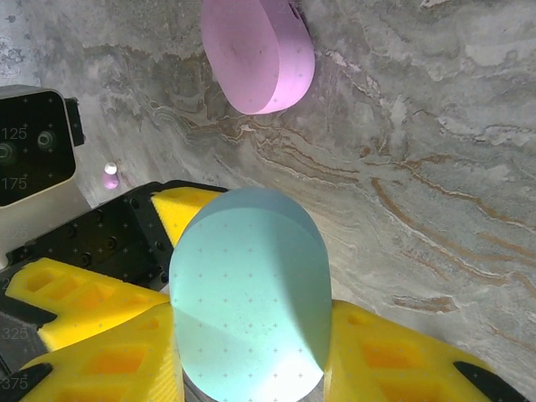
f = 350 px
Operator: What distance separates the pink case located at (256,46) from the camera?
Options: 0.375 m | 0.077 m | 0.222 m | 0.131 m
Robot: 0.131 m
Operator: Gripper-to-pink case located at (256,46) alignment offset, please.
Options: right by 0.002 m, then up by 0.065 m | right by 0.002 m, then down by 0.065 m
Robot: right by 0.002 m, then up by 0.065 m
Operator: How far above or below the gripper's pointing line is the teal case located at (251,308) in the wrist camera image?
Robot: up by 0.012 m
